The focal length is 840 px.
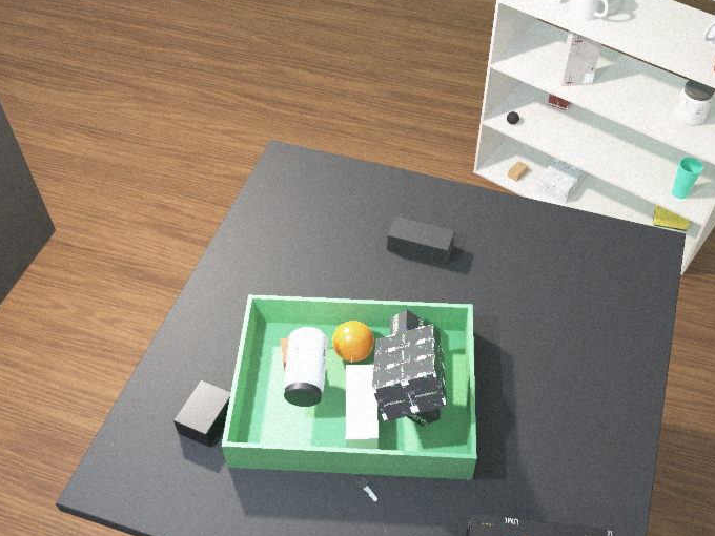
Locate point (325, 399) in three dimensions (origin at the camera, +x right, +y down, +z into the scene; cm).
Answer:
(-5.6, 22.8, 145.8)

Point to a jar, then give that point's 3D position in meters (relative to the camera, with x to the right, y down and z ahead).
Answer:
(305,367), at (-0.084, 0.161, 1.367)

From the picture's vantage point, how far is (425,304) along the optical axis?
4.911 feet

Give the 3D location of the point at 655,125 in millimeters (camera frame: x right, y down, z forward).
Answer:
(816, -390, 2310)

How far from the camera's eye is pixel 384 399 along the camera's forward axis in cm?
129.3

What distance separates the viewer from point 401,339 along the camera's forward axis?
139.5 cm

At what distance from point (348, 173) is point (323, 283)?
30.2 centimetres

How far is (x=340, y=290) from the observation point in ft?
5.294

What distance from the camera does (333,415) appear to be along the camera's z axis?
56.63 inches

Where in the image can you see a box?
(409,373)

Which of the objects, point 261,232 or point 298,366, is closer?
point 298,366

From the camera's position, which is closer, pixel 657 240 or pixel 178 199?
pixel 657 240

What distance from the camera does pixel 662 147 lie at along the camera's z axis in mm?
2570

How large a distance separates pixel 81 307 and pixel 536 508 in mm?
1617

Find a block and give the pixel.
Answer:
(421,240)

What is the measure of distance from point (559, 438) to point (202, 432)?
59.4 centimetres

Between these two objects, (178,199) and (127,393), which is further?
(178,199)

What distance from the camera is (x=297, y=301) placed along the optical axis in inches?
59.36

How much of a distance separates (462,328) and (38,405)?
131.4cm

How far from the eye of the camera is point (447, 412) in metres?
1.440
